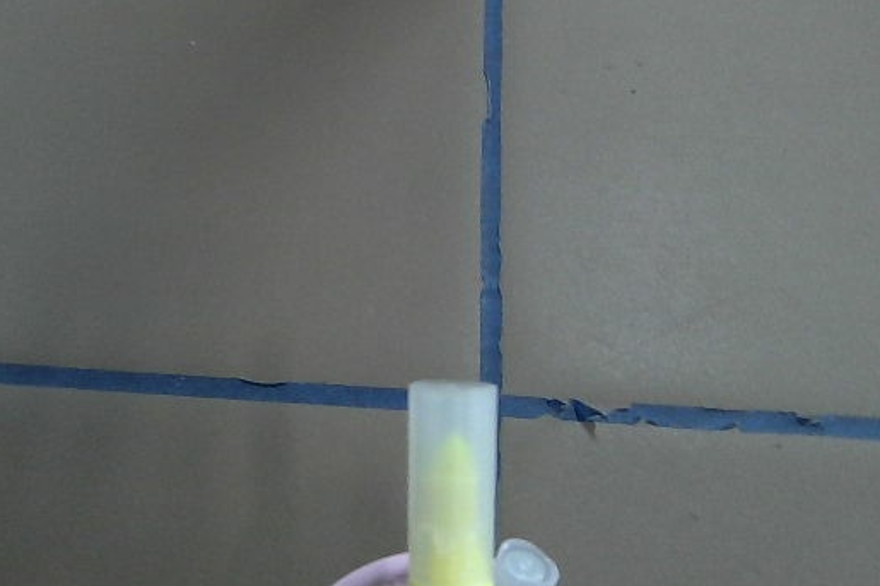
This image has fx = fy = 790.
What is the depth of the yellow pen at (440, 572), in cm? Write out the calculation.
Actual size ≈ 1.4 cm
Endpoints: (409, 572), (492, 572)
Apparent size = 492 - 409 = 83 px
Distance from the camera = focal length × actual size / apparent size = 790 × 1.4 / 83 = 13.3 cm
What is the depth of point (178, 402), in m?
0.343
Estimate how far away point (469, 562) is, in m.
0.131
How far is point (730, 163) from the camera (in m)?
0.391
